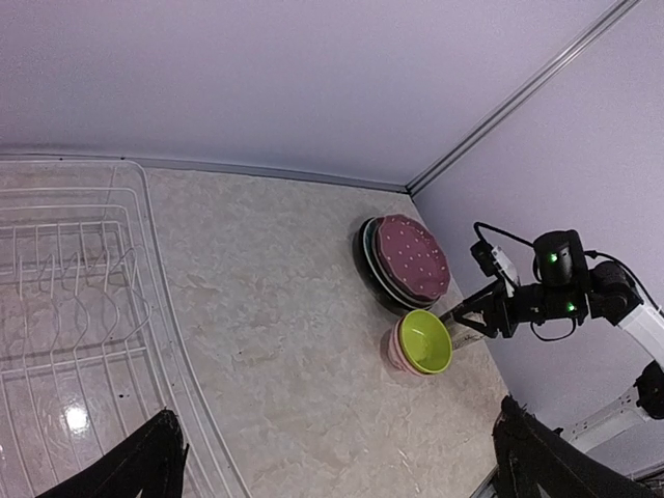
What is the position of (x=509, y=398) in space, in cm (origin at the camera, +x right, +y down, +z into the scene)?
(45.3, 38.1, 81.0)

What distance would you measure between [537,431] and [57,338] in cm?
43.2

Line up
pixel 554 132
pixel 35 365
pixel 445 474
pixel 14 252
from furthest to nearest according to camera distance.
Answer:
pixel 554 132, pixel 445 474, pixel 14 252, pixel 35 365

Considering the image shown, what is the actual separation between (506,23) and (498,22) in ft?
0.090

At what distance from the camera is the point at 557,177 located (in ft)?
2.524

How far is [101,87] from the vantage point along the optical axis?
386mm

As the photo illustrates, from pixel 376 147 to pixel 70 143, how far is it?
2.047 ft

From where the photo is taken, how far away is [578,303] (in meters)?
0.423

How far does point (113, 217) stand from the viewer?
0.437m

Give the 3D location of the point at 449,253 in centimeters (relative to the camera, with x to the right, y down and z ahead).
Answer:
(33.0, 1.1, 100.1)

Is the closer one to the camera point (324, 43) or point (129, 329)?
point (129, 329)

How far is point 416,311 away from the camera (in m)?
0.606

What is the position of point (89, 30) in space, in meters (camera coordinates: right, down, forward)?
(-0.282, -0.254, 0.306)

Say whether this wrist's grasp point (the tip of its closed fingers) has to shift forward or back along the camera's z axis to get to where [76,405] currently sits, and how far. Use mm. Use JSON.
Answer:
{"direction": "forward", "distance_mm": 201}

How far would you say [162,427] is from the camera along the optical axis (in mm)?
84

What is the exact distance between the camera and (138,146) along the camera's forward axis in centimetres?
51.4

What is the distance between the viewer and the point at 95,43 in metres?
0.325

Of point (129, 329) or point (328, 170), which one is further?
point (328, 170)

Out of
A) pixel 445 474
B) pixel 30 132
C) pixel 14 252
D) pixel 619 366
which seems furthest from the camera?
pixel 619 366

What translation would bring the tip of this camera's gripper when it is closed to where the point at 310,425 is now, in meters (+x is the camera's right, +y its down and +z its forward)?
(-0.031, 0.186, 0.361)

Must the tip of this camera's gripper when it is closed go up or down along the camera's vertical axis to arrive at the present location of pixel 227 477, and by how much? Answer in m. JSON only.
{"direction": "down", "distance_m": 0.211}

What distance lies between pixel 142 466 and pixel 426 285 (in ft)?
2.243

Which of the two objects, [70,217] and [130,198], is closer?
[70,217]

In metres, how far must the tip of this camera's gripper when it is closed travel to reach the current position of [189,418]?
0.350

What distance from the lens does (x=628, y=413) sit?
0.472 m

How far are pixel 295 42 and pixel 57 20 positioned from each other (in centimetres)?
32.4

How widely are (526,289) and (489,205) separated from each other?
1.561 feet
